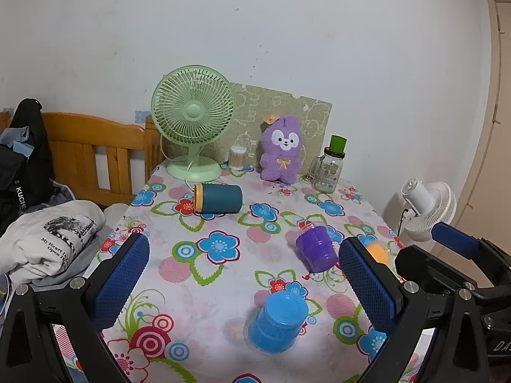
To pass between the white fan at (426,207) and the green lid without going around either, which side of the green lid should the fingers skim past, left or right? right
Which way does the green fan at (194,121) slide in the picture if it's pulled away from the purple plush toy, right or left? left
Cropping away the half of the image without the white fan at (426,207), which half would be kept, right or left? right
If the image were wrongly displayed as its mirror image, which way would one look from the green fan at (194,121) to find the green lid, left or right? left
